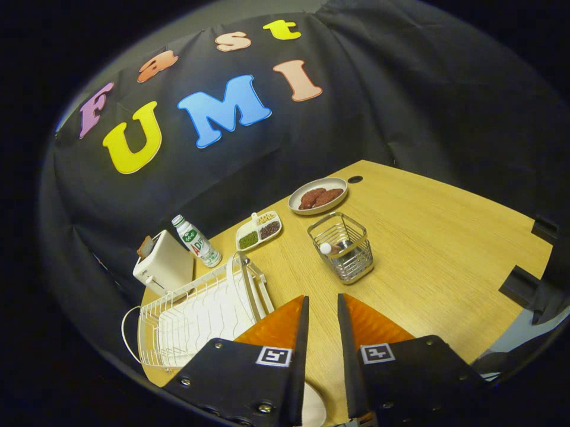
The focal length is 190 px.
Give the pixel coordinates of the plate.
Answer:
[313,409]

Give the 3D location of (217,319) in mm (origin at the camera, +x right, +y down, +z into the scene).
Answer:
(-151, 243, 326)

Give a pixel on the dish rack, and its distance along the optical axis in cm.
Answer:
(199,314), 35.9 cm

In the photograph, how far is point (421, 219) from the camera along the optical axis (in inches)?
12.82

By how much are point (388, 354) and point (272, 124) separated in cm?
90.6

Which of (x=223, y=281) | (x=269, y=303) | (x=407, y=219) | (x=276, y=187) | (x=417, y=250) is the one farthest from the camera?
(x=276, y=187)

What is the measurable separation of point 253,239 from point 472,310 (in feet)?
1.722

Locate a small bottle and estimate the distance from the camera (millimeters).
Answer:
[196,241], 486 millimeters

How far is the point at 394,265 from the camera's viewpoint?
270mm

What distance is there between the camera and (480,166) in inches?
18.55

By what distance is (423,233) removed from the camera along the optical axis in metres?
0.294

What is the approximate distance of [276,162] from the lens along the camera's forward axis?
2.750ft

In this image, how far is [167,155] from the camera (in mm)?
688

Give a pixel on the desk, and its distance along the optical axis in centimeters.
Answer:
(448, 261), 21.4 centimeters

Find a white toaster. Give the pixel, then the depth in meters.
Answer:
(164, 265), 0.418 meters

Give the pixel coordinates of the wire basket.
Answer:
[342, 248]

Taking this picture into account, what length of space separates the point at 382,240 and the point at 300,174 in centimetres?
62.1

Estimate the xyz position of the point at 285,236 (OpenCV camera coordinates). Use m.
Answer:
(0.000, 0.070, 0.510)

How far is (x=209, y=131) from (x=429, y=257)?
87.8cm

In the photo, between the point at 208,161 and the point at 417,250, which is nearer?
the point at 417,250

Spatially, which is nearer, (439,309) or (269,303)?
(439,309)

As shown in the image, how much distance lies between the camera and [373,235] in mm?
361

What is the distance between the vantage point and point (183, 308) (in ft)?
1.316
